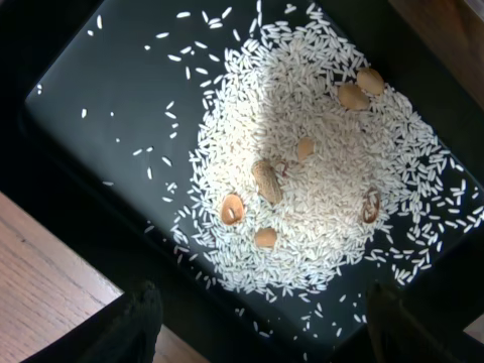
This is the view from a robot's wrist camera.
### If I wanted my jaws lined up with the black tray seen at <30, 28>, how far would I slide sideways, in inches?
4.3 inches left

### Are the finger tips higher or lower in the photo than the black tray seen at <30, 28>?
lower

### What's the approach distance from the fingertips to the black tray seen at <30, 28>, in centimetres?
10.0 centimetres

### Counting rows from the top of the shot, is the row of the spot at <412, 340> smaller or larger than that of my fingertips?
larger

